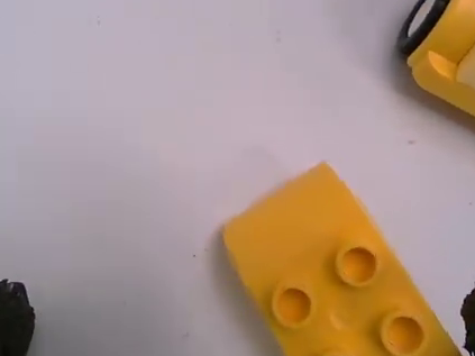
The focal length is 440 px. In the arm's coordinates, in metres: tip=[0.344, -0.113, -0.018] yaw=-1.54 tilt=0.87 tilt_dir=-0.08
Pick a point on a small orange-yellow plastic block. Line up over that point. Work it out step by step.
Small orange-yellow plastic block: at (321, 261)
Where the gripper would land: (233, 311)
Gap right in the picture ≈ 0.017 m
Gap up in the picture ≈ 0.009 m
Picture right, in the arm's axes = (cos(yaw), sin(yaw)) = (cos(-1.54), sin(-1.54)) = (0.031, -1.000)
Picture up, in the arm's axes = (-sin(yaw), cos(yaw)) = (1.000, 0.031)
Move = gap right × picture right + gap up × picture up = 0.017 × (0.031, -1.000) + 0.009 × (1.000, 0.031) = (0.010, -0.017) m
New position = tip + move = (0.344, -0.113) + (0.010, -0.017) = (0.354, -0.130) m
Distance to move = √(0.010² + (-0.017)²) = 0.01972 m
Lined up before moving (within 0.02 m)? 0.01972 < 0.02, so yes
